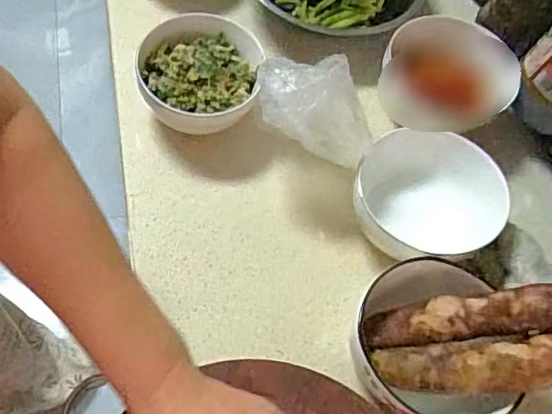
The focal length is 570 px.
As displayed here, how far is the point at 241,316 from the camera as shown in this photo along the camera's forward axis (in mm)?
465

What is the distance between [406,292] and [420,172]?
0.108 metres

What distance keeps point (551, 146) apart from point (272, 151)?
0.244 metres

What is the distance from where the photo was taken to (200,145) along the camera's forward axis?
0.517 metres

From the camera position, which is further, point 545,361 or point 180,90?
point 180,90

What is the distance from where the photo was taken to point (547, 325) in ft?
1.343

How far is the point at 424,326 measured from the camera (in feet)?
1.435

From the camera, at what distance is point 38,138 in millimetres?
319

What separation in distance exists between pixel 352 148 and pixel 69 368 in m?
0.901

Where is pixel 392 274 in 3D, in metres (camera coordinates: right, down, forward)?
(0.084, 0.050, 0.465)

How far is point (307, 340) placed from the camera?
464 mm

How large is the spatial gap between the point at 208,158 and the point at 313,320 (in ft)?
0.543

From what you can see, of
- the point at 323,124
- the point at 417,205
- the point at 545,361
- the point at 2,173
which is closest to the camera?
the point at 2,173

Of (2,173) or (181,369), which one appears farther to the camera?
(181,369)

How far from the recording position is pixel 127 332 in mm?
334

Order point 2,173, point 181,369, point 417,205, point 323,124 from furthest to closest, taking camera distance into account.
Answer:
point 417,205 → point 323,124 → point 181,369 → point 2,173

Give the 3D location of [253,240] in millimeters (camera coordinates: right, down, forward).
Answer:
(-22, 28, 493)

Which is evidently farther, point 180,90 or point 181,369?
point 180,90

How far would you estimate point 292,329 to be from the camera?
1.535 feet

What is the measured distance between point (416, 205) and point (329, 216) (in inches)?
2.86

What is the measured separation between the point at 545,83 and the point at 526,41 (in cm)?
5.6

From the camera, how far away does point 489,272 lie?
49.2 centimetres

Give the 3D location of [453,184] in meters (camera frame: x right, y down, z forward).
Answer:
(0.138, -0.020, 0.503)
